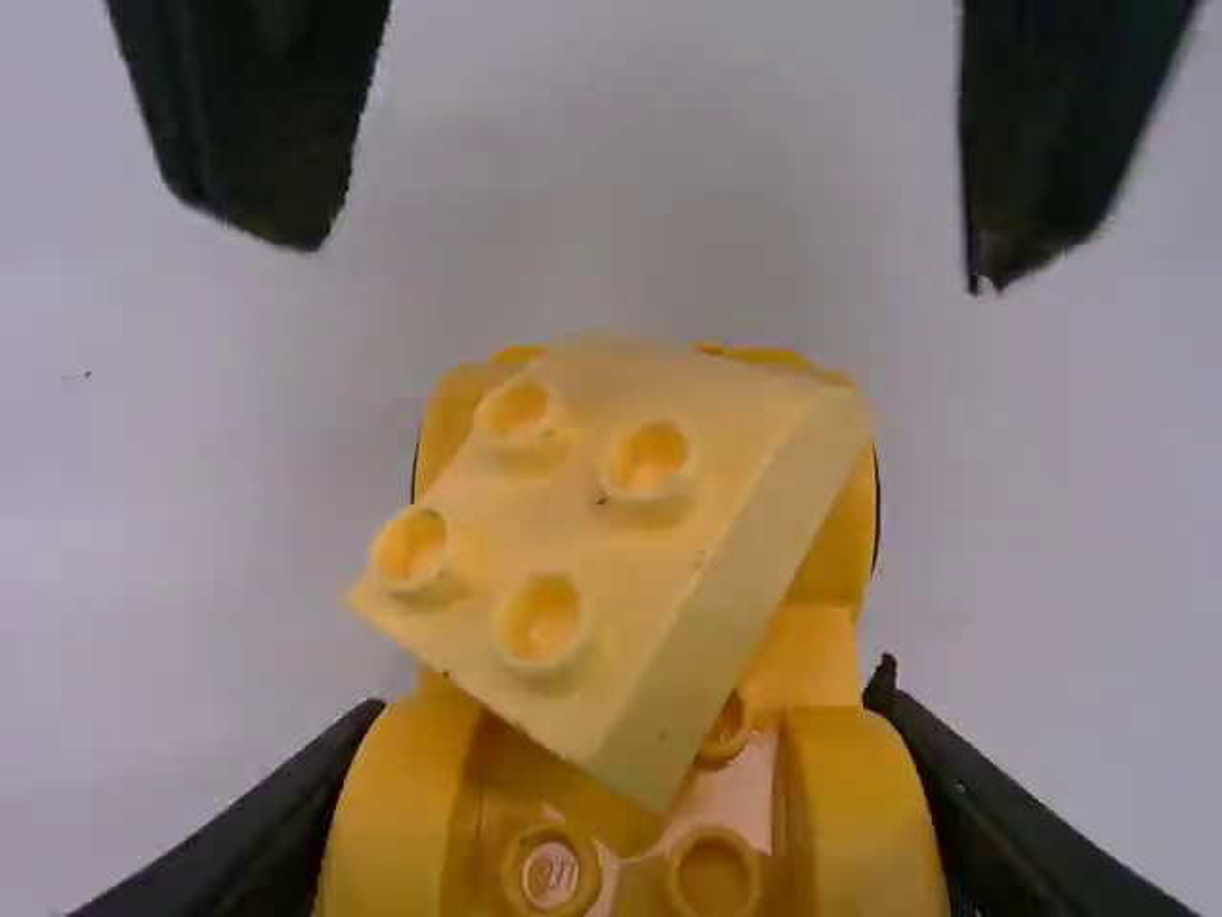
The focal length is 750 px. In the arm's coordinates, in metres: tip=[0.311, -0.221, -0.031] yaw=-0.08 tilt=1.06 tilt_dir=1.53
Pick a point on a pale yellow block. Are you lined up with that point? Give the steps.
Pale yellow block: pixel (650, 554)
Spot straight below the gripper: (631, 736)
Error right in the image: about 0.005 m
Error up in the image: about 0.005 m
Image right, in the arm's axes = (cos(yaw), sin(yaw)) = (cos(-0.08), sin(-0.08)) = (0.997, -0.080)
Image up, in the arm's axes = (-sin(yaw), cos(yaw)) = (0.080, 0.997)
Move = error right * image right + error up * image up = 0.005 * (0.997, -0.080) + 0.005 * (0.080, 0.997) = (0.005, 0.005) m
New position = tip + move = (0.311, -0.221) + (0.005, 0.005) = (0.316, -0.216) m
Length of the move = sqrt(0.005^2 + 0.005^2) = 0.007 m
Lined up (within 0.02 m)? 0.007 < 0.02, so yes
